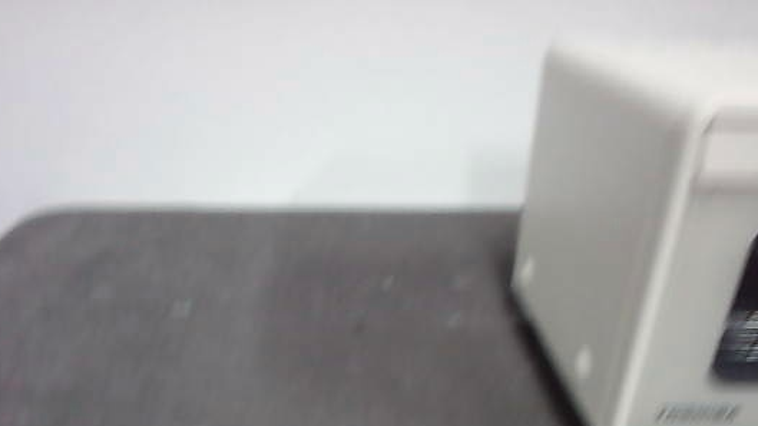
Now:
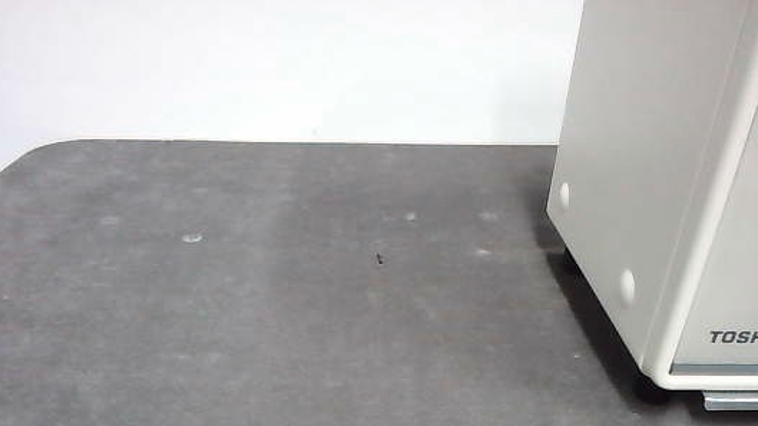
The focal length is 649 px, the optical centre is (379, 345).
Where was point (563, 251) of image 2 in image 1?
[529, 322]
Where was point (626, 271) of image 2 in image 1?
[584, 349]
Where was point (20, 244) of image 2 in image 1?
[16, 317]
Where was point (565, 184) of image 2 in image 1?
[529, 258]
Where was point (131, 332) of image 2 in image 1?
[124, 404]
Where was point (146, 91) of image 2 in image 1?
[136, 164]
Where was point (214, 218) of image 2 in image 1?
[201, 288]
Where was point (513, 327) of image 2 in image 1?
[483, 395]
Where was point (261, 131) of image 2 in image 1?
[245, 200]
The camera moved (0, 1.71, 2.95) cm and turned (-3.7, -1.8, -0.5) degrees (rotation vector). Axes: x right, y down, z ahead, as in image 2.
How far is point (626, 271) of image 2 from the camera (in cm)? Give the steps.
Match in image 1: (584, 349)
Lens distortion: small
Corrected for the turn = (584, 349) rotated by (3.7, 1.8, 0.5) degrees = (607, 309)
Parallax in y = 309 - 271 = 38 px
Pixels from centre = 309 - 345 = -36 px
Depth = (focal length · move down - pixels from centre · move ahead) / parallax = (649 · 1.71 - (-36) · 2.95) / 38 = (1109.79 - (-106.2)) / 38 = 1215.99 / 38 = 32.0 cm
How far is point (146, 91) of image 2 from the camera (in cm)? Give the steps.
Match in image 1: (136, 164)
Lens distortion: small
Corrected for the turn = (136, 164) rotated by (3.7, 1.8, 0.5) degrees = (156, 118)
Parallax in y = 118 - 91 = 27 px
Pixels from centre = 118 - 345 = -227 px
Depth = (focal length · move down - pixels from centre · move ahead) / parallax = (649 · 1.71 - (-227) · 2.95) / 27 = (1109.79 - (-669.65)) / 27 = 1779.44 / 27 = 65.9 cm
